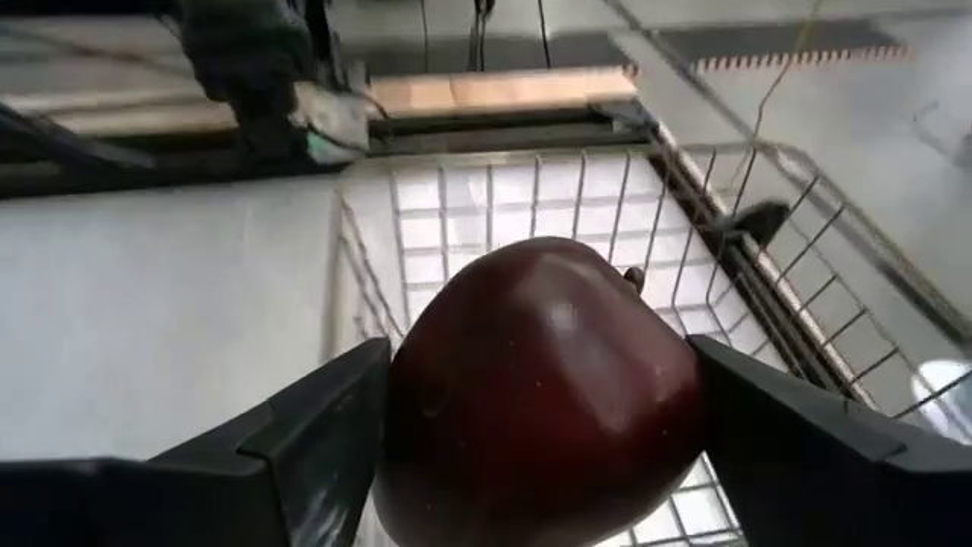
The maroon fruit near (539, 386) lies roughly 1 inch from the fingertips.
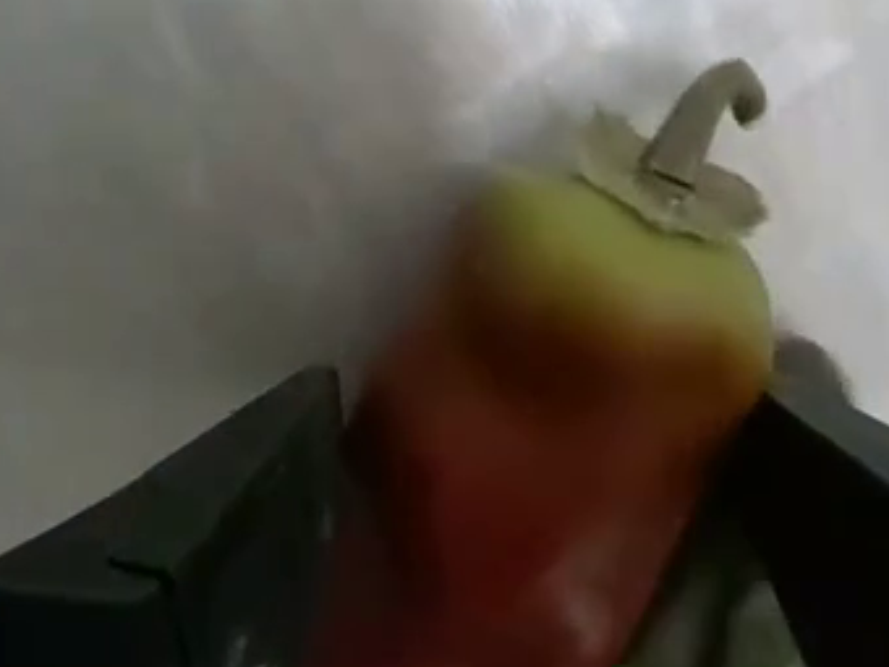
The long red pepper near (563, 388) lies roughly 1 inch from the fingertips.
